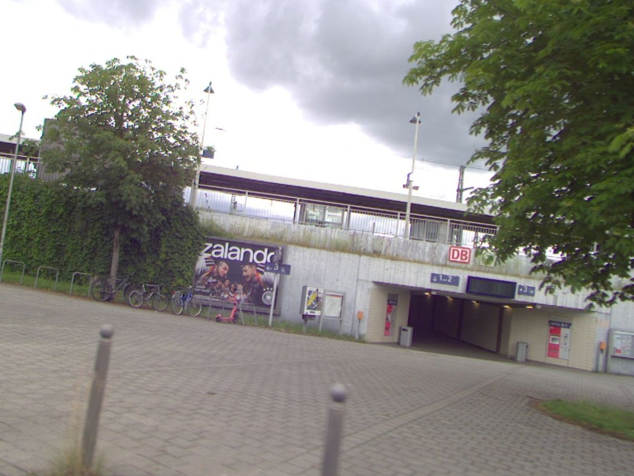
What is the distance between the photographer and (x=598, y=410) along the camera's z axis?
1038 centimetres

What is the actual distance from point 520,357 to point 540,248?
15.8m

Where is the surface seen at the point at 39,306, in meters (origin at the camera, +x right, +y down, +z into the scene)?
(-6.48, 1.53, 12.20)

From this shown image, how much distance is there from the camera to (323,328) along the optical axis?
23.0 meters

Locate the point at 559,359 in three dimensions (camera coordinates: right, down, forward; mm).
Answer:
(10794, 5265, 26213)

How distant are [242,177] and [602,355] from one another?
22.4 metres

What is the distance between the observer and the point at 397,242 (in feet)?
85.5

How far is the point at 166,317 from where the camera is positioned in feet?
53.5

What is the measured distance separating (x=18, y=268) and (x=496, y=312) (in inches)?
892

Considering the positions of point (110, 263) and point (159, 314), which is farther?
point (110, 263)

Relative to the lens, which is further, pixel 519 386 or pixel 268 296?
pixel 268 296

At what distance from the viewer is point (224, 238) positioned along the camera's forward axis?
2298 cm

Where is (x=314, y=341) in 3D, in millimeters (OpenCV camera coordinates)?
(-131, 3117, 17300)

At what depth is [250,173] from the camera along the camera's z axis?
3670 centimetres

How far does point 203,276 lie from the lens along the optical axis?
22.8 metres

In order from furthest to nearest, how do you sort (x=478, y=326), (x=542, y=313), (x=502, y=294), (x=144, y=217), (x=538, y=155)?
(x=478, y=326)
(x=542, y=313)
(x=502, y=294)
(x=144, y=217)
(x=538, y=155)

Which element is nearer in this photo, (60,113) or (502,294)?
(60,113)

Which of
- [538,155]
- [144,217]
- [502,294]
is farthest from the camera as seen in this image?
[502,294]

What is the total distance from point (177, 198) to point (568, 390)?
15.6 m

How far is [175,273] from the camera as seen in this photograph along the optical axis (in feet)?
72.5

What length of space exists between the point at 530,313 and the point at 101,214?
2000 centimetres

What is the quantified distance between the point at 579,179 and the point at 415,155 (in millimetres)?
17497

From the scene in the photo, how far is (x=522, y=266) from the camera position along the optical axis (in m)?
26.8
